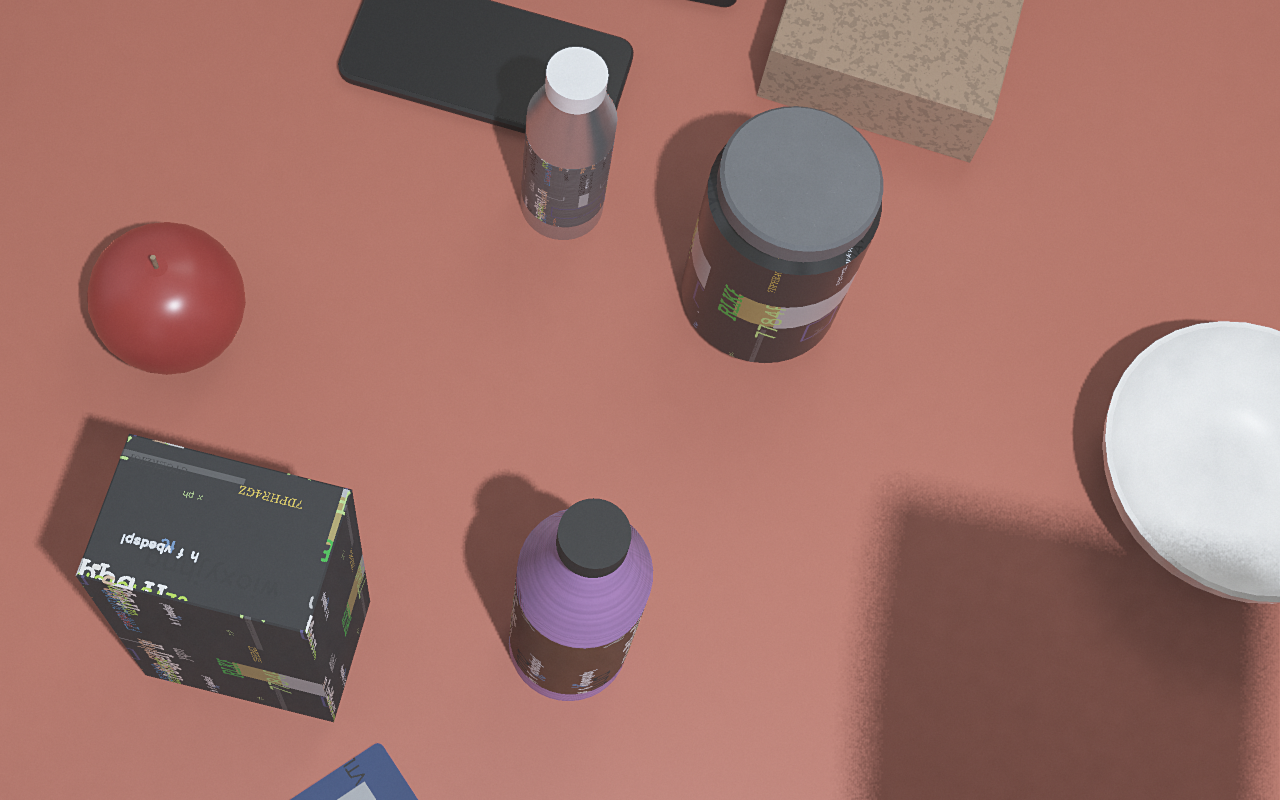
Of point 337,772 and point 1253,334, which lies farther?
point 1253,334

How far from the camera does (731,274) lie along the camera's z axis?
85.4 cm

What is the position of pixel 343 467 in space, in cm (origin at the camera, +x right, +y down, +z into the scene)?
(-15.2, 3.5, 88.8)

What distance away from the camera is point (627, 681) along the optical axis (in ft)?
2.823

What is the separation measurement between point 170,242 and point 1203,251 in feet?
1.862

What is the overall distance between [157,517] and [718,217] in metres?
0.302

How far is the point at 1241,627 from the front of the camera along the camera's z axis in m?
0.904

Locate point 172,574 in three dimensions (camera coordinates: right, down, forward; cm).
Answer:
(-18.5, 6.9, 68.6)

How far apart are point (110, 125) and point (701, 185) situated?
0.326m

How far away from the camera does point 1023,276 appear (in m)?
0.970

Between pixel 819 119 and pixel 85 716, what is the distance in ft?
1.488

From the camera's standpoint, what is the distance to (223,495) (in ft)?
2.297

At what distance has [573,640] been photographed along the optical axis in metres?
0.746

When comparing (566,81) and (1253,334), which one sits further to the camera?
(1253,334)

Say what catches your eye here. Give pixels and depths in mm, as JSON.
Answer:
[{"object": "box", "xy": [230, 576], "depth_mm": 688}]

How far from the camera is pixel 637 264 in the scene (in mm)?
949

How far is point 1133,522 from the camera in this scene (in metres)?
0.864

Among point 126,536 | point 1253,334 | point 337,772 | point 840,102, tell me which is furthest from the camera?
point 840,102
